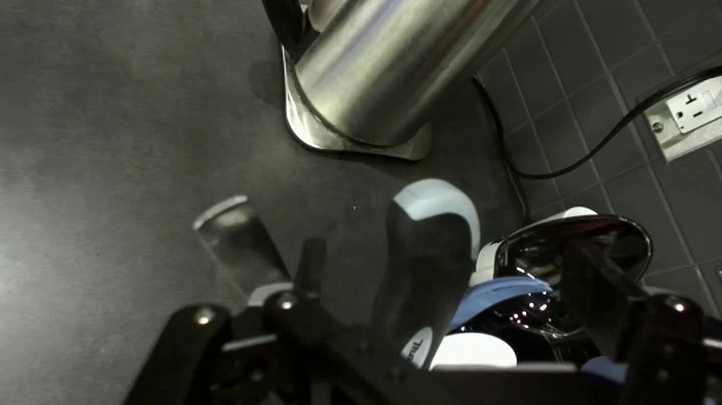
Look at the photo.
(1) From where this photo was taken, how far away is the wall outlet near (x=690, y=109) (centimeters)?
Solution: The wall outlet near (x=690, y=109) sits about 37.4 cm away.
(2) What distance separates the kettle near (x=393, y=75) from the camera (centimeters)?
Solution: The kettle near (x=393, y=75) sits about 35.6 cm away.
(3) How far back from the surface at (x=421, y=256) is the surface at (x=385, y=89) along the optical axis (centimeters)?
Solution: Around 20.3 cm deeper.
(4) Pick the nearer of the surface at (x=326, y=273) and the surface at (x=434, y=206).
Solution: the surface at (x=434, y=206)
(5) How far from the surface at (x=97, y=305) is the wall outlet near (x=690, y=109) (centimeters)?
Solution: About 46.7 cm, straight-line.
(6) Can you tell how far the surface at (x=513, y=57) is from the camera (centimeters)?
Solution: It's 52.8 cm away.
